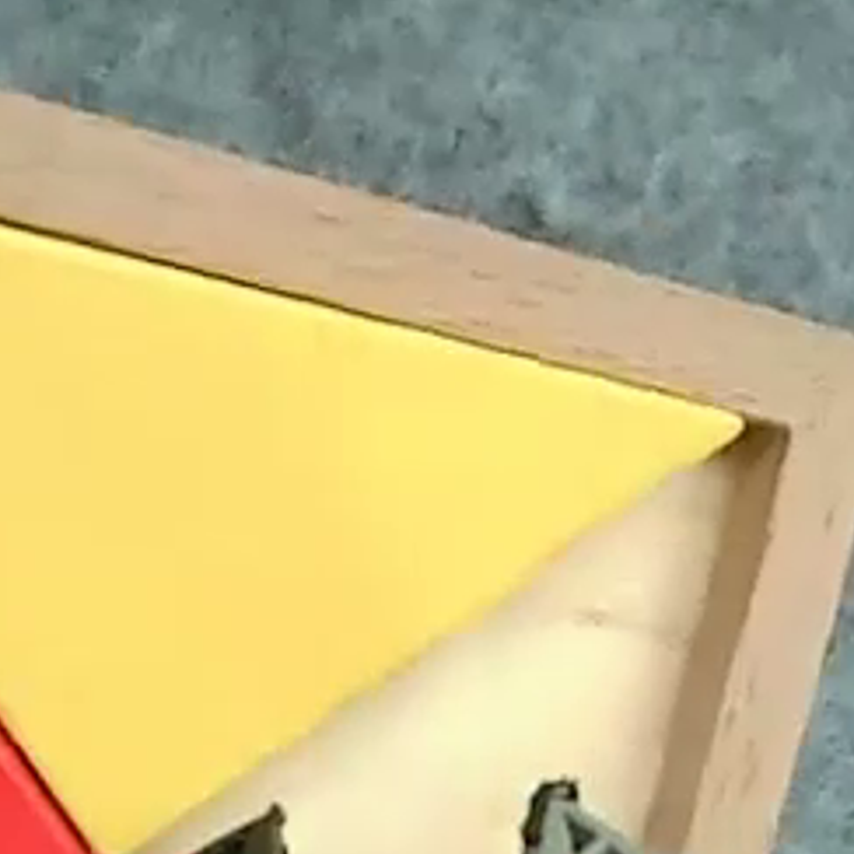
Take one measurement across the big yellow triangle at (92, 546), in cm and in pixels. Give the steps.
Physical span ≈ 4.2 cm
Edges: (36, 769), (164, 267)
Apparent span = √((164 - 36)² + (769 - 267)²) = 518 px
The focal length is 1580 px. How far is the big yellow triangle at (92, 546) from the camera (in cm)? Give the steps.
Depth = focal length · physical span / apparent span = 1580 · 4.2 / 518 = 12.8 cm
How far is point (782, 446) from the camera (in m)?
0.15
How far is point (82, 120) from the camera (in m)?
0.12
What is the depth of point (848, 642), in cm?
16.1
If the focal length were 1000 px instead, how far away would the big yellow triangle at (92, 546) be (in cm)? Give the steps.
Depth = focal length · physical span / apparent span = 1000 · 4.2 / 518 = 8.1 cm
